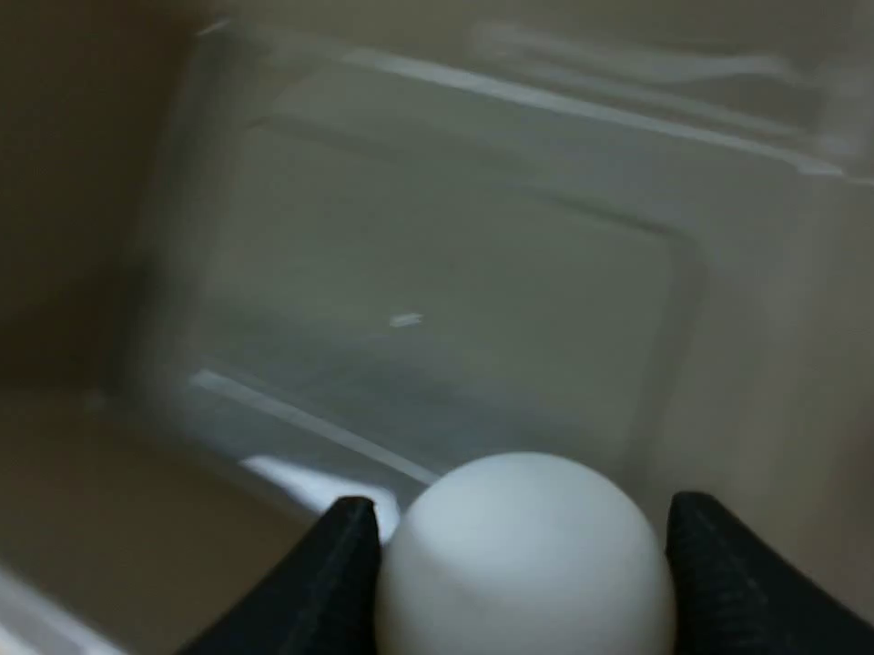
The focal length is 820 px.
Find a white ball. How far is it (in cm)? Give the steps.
Location: (523, 569)
Endpoints: (384, 554), (662, 554)
Size in pixels = 662 - 384 = 278 px
Real size ≈ 3.7 cm
Depth = focal length · real size / size in pixels = 820 · 3.7 / 278 = 10.9 cm
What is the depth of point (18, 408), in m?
0.29
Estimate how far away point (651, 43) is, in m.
0.25
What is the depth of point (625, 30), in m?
0.25
